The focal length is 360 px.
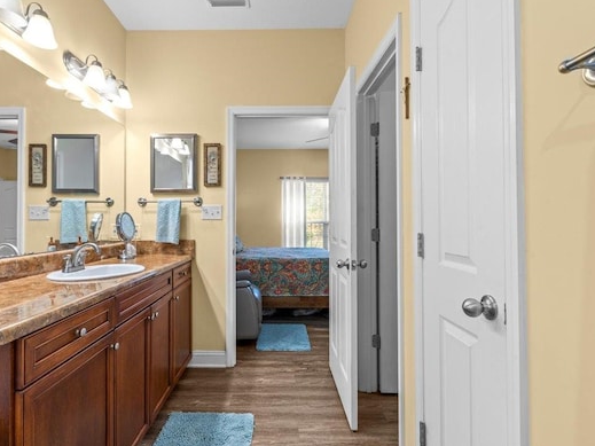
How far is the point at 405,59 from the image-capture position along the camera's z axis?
5.12ft

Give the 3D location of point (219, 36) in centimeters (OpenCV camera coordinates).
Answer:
(-63, -150, 281)

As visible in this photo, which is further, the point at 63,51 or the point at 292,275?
the point at 292,275

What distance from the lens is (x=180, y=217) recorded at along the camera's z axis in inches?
109

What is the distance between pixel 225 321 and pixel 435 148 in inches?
83.5

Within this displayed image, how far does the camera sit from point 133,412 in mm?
1603

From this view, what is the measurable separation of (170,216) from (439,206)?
6.79 feet

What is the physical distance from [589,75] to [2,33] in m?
2.21

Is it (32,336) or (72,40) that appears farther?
(72,40)

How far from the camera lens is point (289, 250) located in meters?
5.14

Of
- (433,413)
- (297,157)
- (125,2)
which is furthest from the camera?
(297,157)

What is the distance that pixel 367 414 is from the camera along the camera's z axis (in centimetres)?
219

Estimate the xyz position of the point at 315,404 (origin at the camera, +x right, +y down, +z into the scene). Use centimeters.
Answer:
(11, 113, 226)

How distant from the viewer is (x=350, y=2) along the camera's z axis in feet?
8.32

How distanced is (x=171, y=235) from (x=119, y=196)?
1.69ft

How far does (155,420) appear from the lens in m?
1.98

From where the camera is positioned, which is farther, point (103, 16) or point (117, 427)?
point (103, 16)

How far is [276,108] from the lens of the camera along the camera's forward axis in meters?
2.84

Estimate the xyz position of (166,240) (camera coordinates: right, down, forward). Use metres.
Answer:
(-1.02, 0.13, 2.71)

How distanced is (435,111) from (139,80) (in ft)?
7.98

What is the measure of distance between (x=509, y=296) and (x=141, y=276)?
1483 millimetres

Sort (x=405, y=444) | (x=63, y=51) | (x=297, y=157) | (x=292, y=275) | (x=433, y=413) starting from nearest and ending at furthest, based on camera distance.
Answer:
(x=433, y=413) < (x=405, y=444) < (x=63, y=51) < (x=292, y=275) < (x=297, y=157)

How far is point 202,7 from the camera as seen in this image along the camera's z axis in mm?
2498
